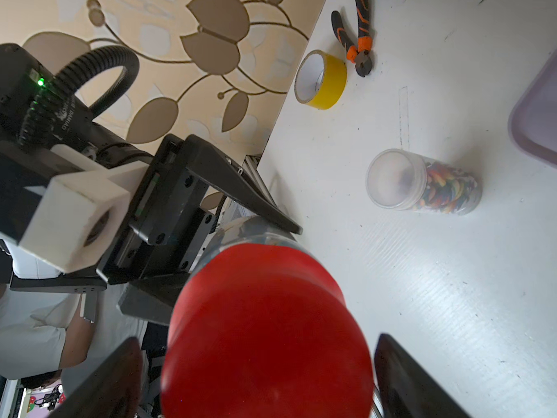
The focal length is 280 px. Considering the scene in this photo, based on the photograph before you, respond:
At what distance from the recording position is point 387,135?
0.416m

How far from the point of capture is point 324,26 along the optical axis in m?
0.542

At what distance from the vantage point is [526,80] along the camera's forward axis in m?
0.291

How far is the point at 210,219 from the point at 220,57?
0.515 m

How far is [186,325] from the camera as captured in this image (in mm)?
77

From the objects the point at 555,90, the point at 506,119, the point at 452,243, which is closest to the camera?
the point at 555,90

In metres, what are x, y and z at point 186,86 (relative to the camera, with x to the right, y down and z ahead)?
(-0.218, -0.268, 0.613)

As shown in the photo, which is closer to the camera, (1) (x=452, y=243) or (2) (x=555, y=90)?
(2) (x=555, y=90)

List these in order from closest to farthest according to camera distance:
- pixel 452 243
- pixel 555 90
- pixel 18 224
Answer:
pixel 18 224, pixel 555 90, pixel 452 243

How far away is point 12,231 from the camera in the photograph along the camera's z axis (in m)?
0.091

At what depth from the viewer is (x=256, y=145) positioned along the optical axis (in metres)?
0.787

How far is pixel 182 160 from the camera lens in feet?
0.558

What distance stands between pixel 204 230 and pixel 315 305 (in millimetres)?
149

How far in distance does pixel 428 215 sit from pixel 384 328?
15.8 centimetres

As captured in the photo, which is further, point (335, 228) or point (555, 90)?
point (335, 228)

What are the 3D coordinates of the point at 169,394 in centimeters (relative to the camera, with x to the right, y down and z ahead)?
(-3.0, 4.7, 7.5)

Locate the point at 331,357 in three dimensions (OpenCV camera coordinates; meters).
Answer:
(0.014, 0.039, 0.082)

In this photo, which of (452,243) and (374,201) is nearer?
(374,201)

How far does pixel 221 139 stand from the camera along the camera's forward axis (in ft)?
2.403

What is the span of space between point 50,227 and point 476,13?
44.0 centimetres

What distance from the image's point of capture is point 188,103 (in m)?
0.639

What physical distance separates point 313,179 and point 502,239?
0.299 m

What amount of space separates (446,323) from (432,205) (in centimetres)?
14.2
